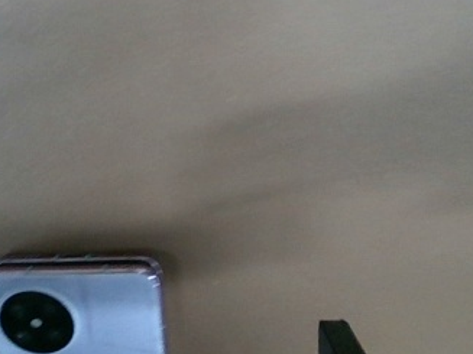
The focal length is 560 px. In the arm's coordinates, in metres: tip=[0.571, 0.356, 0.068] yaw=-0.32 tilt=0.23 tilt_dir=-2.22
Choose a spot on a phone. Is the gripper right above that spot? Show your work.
Phone: at (77, 328)
Spot straight below the gripper: (175, 223)
Gap right in the picture ~ -0.039 m
Gap up in the picture ~ -0.040 m
Picture right, in the arm's axes = (cos(yaw), sin(yaw)) = (cos(-0.32), sin(-0.32)) = (0.949, -0.315)
Picture up, in the arm's axes = (-sin(yaw), cos(yaw)) = (0.315, 0.949)
Move = gap right * picture right + gap up * picture up = -0.039 * (0.949, -0.315) + (-0.040) * (0.315, 0.949) = (-0.050, -0.026) m
Target = tip + move = (0.571, 0.356) + (-0.050, -0.026) = (0.521, 0.330) m
Distance to move = sqrt((-0.050)**2 + (-0.026)**2) = 0.056 m
Lined up (within 0.02 m)? 0.056 >= 0.02, so no
